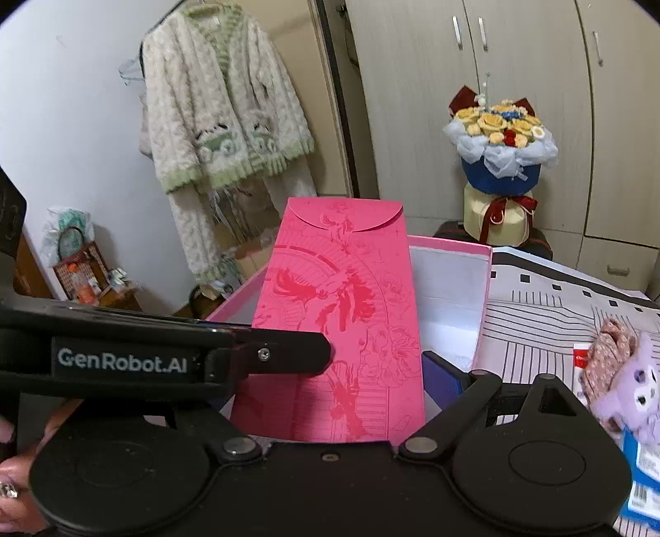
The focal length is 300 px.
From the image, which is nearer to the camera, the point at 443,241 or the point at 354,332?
the point at 354,332

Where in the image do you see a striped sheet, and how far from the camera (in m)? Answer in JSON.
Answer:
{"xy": [544, 314], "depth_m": 0.319}

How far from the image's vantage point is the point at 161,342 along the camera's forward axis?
69 millimetres

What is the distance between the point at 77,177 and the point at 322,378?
1424 millimetres

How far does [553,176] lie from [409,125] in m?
0.469

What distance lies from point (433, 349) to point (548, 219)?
781mm

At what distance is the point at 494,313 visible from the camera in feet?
1.124

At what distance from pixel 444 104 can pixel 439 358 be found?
0.874 metres

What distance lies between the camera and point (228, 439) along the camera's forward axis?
0.057 meters

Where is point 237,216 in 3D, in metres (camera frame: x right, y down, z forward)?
(-0.466, -0.362, 1.478)

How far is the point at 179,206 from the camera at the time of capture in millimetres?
859

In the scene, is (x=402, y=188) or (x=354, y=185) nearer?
(x=354, y=185)

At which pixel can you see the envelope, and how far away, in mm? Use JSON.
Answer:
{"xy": [342, 322], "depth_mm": 149}

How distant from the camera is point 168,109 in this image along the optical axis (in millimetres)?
672

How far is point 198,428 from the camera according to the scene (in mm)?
61

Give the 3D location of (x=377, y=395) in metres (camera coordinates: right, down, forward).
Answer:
(0.020, 0.046, 0.125)

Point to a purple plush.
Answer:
(630, 396)

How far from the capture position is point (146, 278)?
1.328m

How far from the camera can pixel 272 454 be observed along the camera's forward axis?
0.055m

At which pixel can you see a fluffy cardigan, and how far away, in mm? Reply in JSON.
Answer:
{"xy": [222, 111], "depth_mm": 784}

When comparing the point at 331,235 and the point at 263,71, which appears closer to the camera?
the point at 331,235
